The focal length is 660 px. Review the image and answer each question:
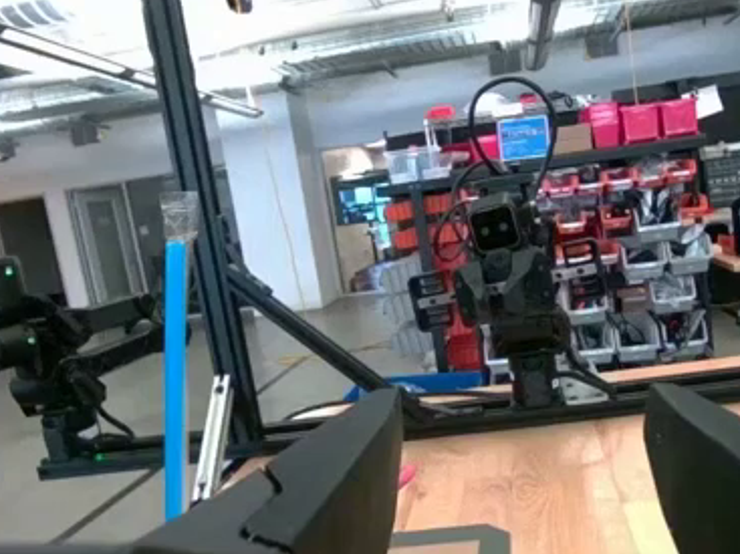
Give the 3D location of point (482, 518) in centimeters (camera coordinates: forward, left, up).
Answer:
(55.2, -9.8, -21.0)

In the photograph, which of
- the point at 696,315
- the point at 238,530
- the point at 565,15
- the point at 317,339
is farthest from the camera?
the point at 565,15

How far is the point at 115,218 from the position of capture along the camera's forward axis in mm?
5342

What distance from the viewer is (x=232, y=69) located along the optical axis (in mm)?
5176

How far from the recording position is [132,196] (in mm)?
5317

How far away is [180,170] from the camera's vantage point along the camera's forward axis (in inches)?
31.21

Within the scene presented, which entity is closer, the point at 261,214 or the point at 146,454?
the point at 146,454

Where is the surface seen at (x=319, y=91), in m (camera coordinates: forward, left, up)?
(5.422, 0.385, 1.490)

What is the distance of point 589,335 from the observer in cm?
231.1

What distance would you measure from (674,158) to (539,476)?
1863mm

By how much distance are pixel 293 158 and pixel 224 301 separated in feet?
15.583

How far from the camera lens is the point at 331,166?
5393mm

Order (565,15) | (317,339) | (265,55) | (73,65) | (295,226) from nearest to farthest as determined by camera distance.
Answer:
(317,339) < (73,65) < (565,15) < (265,55) < (295,226)

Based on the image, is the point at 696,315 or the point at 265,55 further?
the point at 265,55

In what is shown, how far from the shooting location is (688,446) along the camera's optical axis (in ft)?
0.275

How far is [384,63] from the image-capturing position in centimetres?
518.4

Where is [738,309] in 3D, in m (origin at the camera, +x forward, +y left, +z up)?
(3.793, -2.291, -0.198)

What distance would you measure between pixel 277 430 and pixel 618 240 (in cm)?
166.5

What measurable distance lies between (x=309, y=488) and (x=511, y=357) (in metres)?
0.714

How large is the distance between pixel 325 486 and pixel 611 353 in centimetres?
232.2

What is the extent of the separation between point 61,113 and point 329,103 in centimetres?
196.9

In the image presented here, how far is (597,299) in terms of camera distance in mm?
2259

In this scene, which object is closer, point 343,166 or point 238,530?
point 238,530
